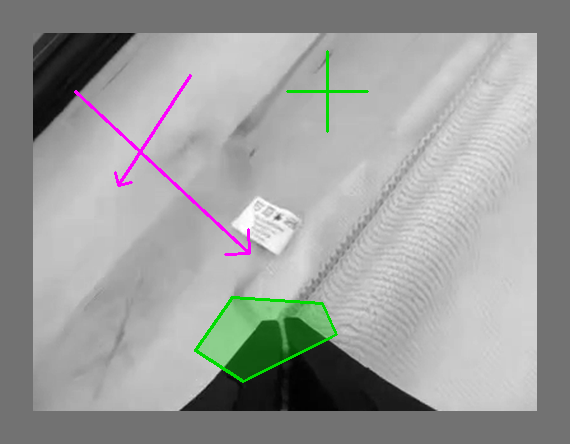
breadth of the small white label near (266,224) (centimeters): 2.7
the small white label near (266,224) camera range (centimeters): 20.2
